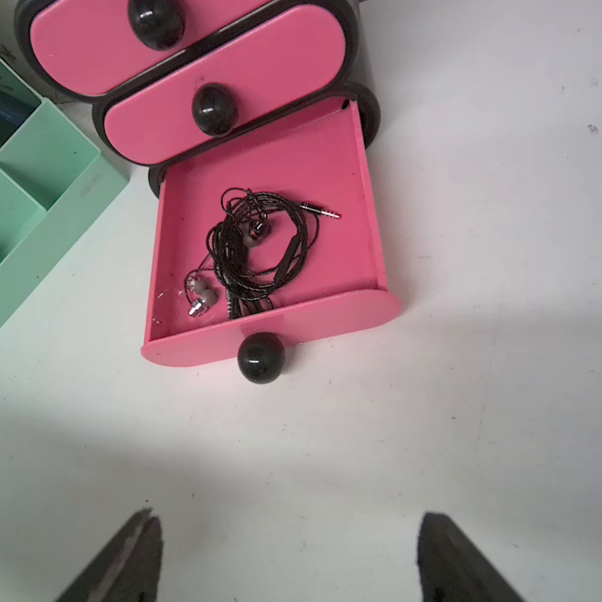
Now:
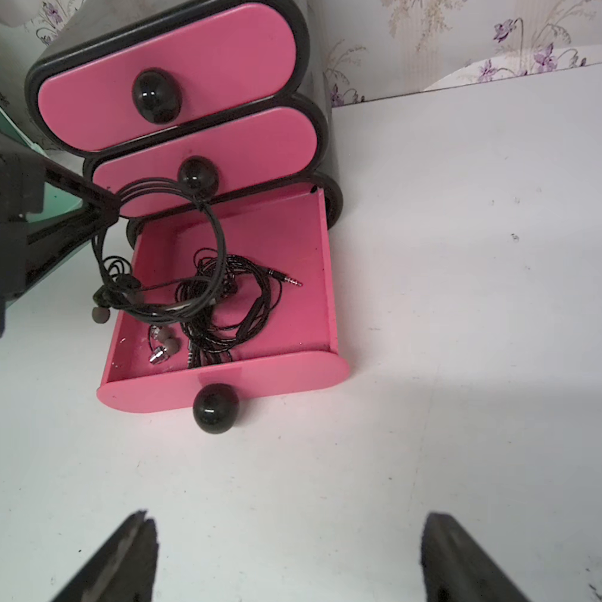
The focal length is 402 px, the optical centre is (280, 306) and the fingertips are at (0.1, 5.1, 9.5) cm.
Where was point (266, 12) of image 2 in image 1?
out of view
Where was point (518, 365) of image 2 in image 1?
[600, 283]
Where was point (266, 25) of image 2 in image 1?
out of view
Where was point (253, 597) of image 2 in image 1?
[317, 540]
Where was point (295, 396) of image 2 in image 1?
[343, 338]
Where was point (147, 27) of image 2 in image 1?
out of view
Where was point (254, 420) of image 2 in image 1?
[302, 366]
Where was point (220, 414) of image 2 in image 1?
[266, 364]
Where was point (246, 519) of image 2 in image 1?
[302, 466]
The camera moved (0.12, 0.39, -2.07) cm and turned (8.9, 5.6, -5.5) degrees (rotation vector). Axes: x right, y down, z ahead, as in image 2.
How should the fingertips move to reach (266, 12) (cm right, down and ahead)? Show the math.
Same point in image 1: out of view, so can't triangulate
Depth by eye ~ 23.3 cm
Right of the camera ~ -0.8 cm
Down from the camera ~ -16.0 cm
Offset = (right, down, depth) - fingertips = (-0.8, -16.0, 23.3) - (0.1, 5.1, 9.5) = (-0.9, -21.1, 13.8) cm
Between the fingers? no
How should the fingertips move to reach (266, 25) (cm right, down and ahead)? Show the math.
Same point in image 1: out of view, so can't triangulate
Depth by eye ~ 23.8 cm
Right of the camera ~ -0.8 cm
Down from the camera ~ -15.6 cm
Offset = (right, down, depth) - fingertips = (-0.8, -15.6, 23.8) - (0.1, 5.1, 9.5) = (-0.9, -20.7, 14.3) cm
Between the fingers? no
